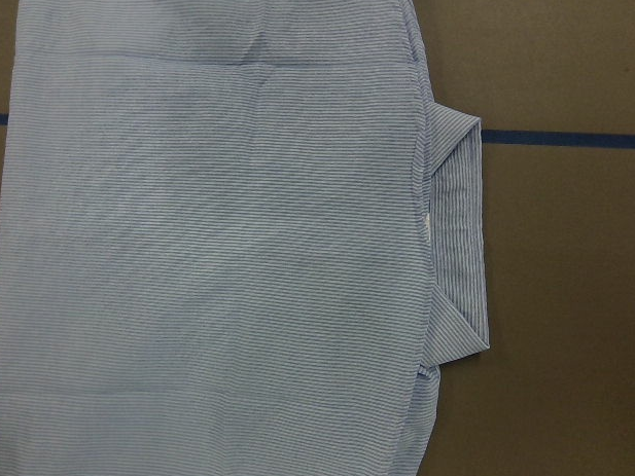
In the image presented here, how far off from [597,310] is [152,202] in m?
0.339

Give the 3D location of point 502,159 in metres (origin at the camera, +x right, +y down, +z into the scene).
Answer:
(0.135, -0.057, 0.348)

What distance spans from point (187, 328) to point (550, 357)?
263 mm

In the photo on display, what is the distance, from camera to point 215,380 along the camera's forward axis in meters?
0.357

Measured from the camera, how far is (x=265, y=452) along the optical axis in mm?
347

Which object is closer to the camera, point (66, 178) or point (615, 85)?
point (615, 85)

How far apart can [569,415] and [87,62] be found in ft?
1.514

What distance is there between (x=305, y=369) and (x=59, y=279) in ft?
0.691

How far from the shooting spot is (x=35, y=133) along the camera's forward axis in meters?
0.400

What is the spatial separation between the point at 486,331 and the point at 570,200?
0.111m

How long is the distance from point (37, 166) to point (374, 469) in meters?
0.358

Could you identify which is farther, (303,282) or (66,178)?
(66,178)

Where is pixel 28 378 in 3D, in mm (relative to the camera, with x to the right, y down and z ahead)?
(-229, 112, 375)

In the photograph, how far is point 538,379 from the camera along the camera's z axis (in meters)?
0.335

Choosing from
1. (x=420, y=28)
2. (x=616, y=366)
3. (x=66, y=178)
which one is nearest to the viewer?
(x=616, y=366)

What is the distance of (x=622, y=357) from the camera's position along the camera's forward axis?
0.329 meters

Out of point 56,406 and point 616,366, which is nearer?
point 616,366

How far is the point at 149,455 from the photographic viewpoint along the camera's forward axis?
359 mm

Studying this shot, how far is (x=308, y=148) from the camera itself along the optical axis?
36.7 centimetres

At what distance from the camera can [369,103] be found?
0.359 m

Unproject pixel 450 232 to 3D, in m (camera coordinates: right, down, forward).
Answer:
(0.097, -0.004, 0.349)

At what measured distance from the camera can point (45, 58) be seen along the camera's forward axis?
404mm

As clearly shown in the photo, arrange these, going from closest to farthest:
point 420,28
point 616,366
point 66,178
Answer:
point 616,366 → point 420,28 → point 66,178
